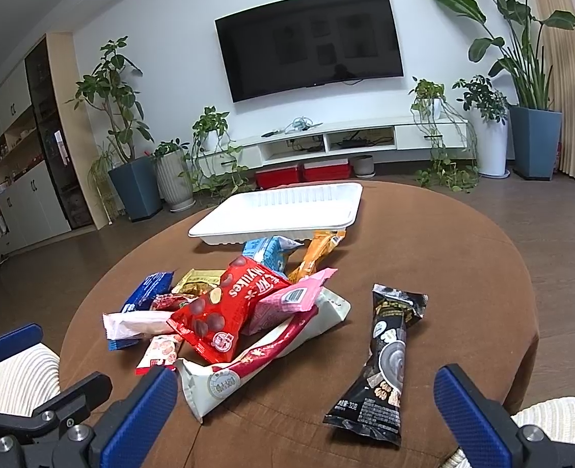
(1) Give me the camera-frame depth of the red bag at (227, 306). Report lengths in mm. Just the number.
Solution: 277
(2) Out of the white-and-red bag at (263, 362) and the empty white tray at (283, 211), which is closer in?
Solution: white-and-red bag
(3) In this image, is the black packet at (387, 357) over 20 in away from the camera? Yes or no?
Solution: No.
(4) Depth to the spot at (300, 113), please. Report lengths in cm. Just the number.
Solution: 250.6
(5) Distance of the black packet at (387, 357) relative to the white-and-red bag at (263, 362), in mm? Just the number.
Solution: 96
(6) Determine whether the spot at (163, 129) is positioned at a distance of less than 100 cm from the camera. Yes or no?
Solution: No.
